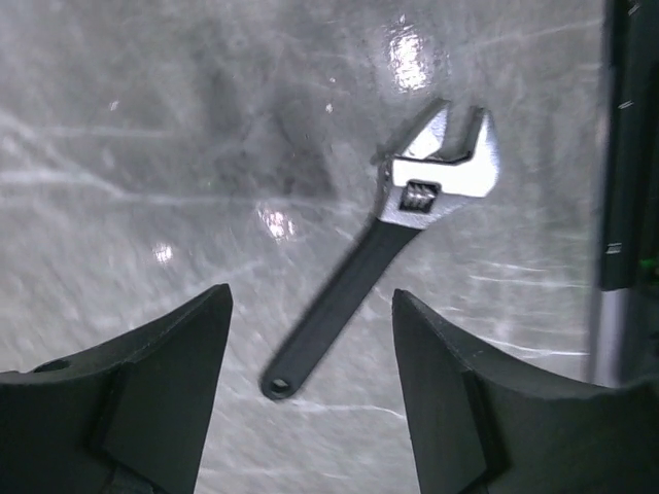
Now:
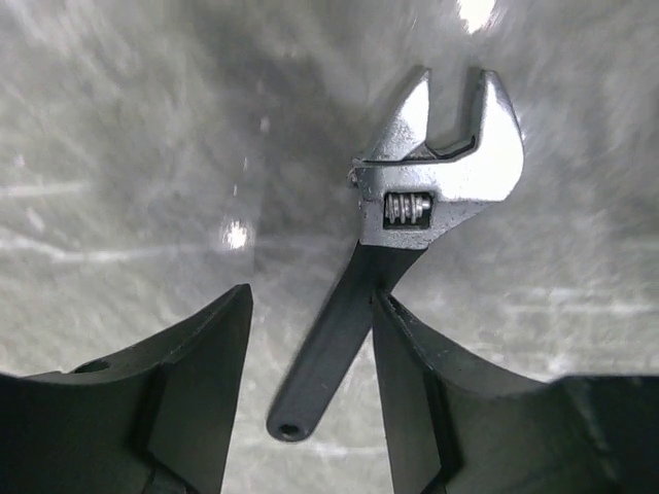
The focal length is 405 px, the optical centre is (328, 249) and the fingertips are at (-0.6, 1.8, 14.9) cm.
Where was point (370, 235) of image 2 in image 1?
[388, 213]
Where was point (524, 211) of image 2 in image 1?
[495, 201]
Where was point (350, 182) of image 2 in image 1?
[383, 173]
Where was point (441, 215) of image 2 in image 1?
[440, 203]
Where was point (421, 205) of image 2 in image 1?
[428, 194]
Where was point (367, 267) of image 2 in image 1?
[379, 238]
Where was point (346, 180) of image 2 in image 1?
[379, 168]
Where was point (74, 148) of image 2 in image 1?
[168, 101]
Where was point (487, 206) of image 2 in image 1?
[471, 200]
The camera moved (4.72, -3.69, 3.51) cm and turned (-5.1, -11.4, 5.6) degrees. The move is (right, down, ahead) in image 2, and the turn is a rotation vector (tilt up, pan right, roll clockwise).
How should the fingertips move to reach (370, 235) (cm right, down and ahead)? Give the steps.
In image 1: (388, 213)
Lens distortion: small
Corrected for the turn = (388, 213) rotated by (5.1, 11.4, -5.6) degrees = (469, 163)
Parallax in x = 469 − 370 = 99 px
Pixels from centre = 469 − 328 = 141 px
Depth = (focal length × move right − pixels from centre × move ahead) ÷ parallax = (405 × 4.72 − 141 × 3.51) ÷ 99 = (1911.6 − 494.91) ÷ 99 = 1416.69 ÷ 99 = 14.3 cm
Right of the camera = (x − centre x) × depth ÷ focal length = (370 − 328) × 14.3 ÷ 405 = 1.5 cm
Down from the camera = (y − centre y) × depth ÷ focal length = (235 − 249) × 14.3 ÷ 405 = -0.5 cm
From the fingertips = (right, down, depth) − fingertips = (1.5, -0.5, 14.3) − (-0.6, 1.8, 14.9) = (2.1, -2.3, -0.6) cm
Between the fingers? no
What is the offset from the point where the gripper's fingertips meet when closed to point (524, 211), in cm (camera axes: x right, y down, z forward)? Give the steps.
In image 1: (495, 201)
Lens distortion: small
Corrected for the turn = (495, 201) rotated by (5.1, 11.4, -5.6) degrees = (595, 134)
Parallax in y = 134 − 211 = -77 px
Pixels from centre = 134 − 249 = -115 px
Depth = (focal length × move down − pixels from centre × move ahead) ÷ parallax = (405 × (-3.69) − (-115) × 3.51) ÷ (-77) = (-1494.45 − (-403.65)) ÷ (-77) = -1090.8 ÷ (-77) = 14.2 cm
Right of the camera = (x − centre x) × depth ÷ focal length = (524 − 328) × 14.2 ÷ 405 = 6.9 cm
Down from the camera = (y − centre y) × depth ÷ focal length = (211 − 249) × 14.2 ÷ 405 = -1.3 cm
From the fingertips = (right, down, depth) − fingertips = (6.9, -1.3, 14.2) − (-0.6, 1.8, 14.9) = (7.5, -3.1, -0.7) cm
Between the fingers? no
